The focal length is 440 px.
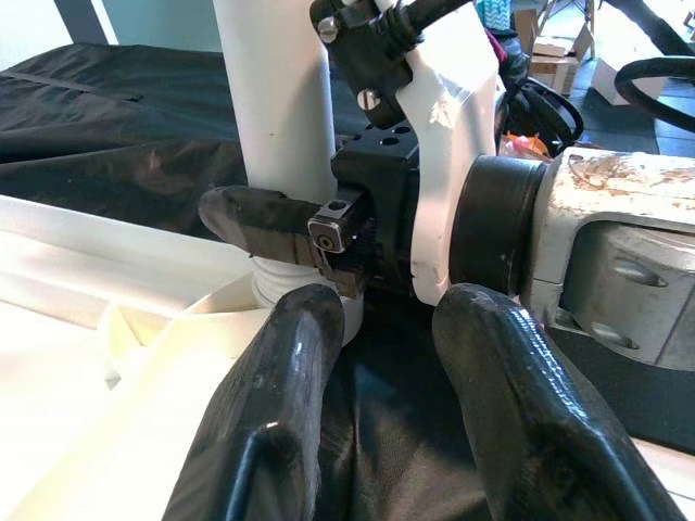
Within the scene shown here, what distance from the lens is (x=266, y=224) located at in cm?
13.5

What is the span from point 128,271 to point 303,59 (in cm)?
14.1

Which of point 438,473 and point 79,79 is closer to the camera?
point 438,473

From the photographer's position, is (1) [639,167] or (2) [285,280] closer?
(1) [639,167]

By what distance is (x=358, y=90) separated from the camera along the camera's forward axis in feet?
0.345

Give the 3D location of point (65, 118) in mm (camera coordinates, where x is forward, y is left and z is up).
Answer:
(372, 246, 123)

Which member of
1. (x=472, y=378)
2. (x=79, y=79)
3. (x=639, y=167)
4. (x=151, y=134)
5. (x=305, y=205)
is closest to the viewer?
(x=472, y=378)

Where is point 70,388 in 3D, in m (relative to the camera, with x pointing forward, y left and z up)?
(0.171, 0.111, -0.050)

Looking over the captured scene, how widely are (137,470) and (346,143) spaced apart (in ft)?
0.426

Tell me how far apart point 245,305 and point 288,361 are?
0.400 feet

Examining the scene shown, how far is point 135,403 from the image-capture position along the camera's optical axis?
158 millimetres

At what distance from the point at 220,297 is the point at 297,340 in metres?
0.117

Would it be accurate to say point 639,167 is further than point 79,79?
No

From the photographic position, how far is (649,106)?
0.139 metres

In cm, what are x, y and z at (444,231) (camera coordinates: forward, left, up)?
(11.1, -2.4, 0.8)

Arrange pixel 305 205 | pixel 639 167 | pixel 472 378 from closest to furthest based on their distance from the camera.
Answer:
pixel 472 378, pixel 639 167, pixel 305 205

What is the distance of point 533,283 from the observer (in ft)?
0.368

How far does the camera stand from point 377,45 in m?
0.092

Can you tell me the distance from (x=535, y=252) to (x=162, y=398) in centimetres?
13.9

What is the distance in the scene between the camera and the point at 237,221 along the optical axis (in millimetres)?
140

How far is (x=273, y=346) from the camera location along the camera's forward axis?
2.73 inches

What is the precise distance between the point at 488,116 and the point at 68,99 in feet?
1.425

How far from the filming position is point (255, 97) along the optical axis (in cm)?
12.5
